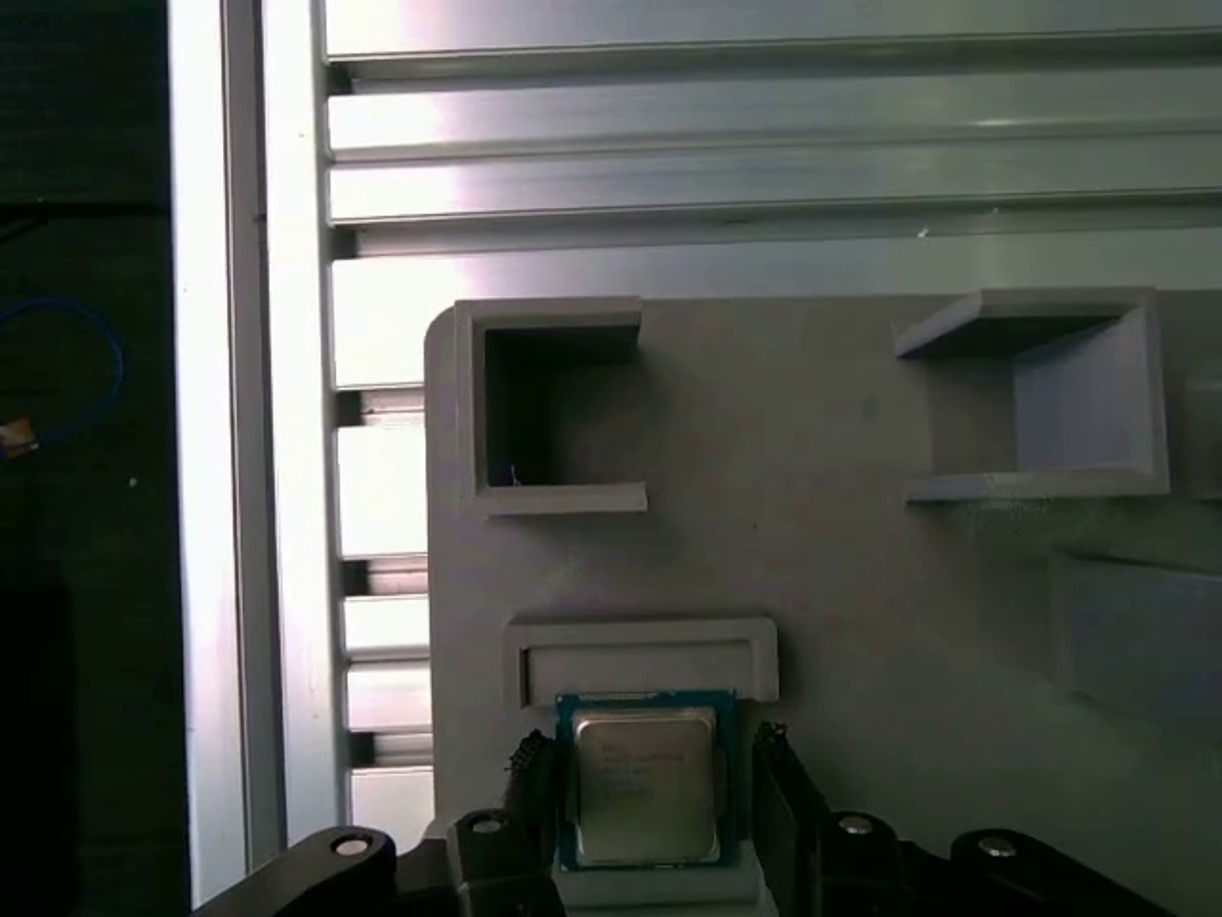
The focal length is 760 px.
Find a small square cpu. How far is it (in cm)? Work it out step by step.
Pixel: (652, 807)
Edges: (644, 696), (648, 866)
Apparent size = √((648 − 644)² + (866 − 696)²) = 170 px
Real size ≈ 3.5 cm
Depth = focal length × real size ÷ apparent size = 760 × 3.5 ÷ 170 = 15.6 cm
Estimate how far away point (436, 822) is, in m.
0.169
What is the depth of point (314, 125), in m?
0.180
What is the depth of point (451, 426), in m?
0.173
